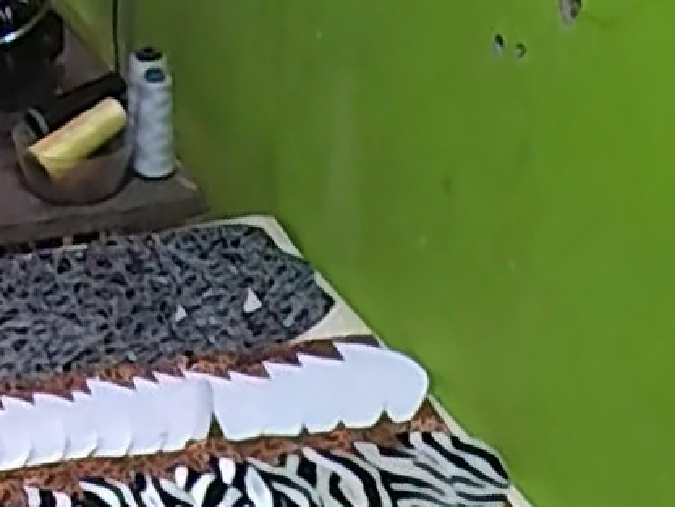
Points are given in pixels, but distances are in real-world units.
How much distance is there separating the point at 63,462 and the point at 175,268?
0.285 m

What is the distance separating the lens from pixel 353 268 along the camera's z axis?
3.603ft

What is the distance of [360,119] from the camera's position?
1.052 metres

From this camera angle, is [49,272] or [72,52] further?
[72,52]

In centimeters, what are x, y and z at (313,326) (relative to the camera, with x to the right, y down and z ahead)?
(-2.2, 6.4, 101.8)

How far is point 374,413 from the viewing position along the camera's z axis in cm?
89.7

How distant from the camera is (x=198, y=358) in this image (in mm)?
945

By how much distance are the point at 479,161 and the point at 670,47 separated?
0.697ft

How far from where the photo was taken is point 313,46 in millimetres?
1078

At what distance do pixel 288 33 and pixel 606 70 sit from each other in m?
0.454

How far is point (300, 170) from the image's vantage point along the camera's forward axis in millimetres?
1189

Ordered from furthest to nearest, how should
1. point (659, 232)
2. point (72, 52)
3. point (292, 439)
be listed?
point (72, 52), point (292, 439), point (659, 232)

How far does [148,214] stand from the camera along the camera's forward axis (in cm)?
121.4

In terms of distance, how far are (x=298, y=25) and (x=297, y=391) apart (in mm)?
371

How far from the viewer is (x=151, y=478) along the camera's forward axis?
0.800 m

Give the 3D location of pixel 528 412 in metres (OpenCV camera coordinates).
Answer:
(0.137, 0.115, 0.858)

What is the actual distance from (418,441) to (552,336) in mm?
135

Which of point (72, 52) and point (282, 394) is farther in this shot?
point (72, 52)

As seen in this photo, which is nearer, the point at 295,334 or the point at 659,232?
the point at 659,232

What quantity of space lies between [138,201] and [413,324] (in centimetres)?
37.8

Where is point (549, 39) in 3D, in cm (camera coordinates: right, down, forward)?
(13.4, -13.7, 76.7)

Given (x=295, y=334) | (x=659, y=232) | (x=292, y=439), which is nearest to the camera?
(x=659, y=232)

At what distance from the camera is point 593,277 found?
782mm
